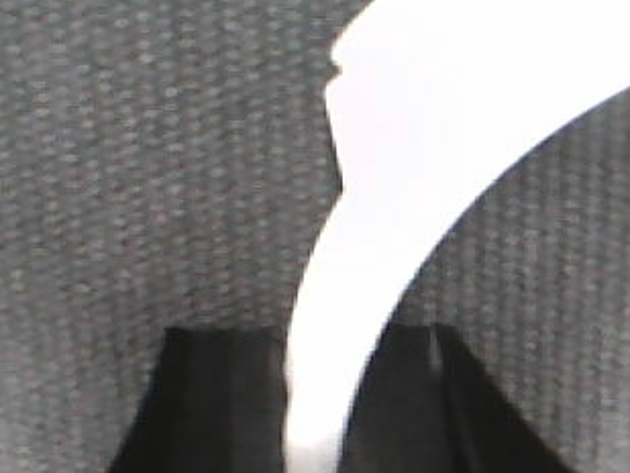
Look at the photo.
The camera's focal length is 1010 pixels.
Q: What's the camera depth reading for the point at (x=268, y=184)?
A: 0.113 m.
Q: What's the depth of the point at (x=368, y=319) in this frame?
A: 0.100 m.
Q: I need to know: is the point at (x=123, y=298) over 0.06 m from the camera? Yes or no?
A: Yes.
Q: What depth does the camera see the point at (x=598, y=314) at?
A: 0.119 m.
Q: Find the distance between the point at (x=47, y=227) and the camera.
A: 0.115 m.
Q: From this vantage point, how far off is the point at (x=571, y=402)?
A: 0.123 m.
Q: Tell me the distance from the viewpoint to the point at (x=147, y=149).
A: 0.111 m.
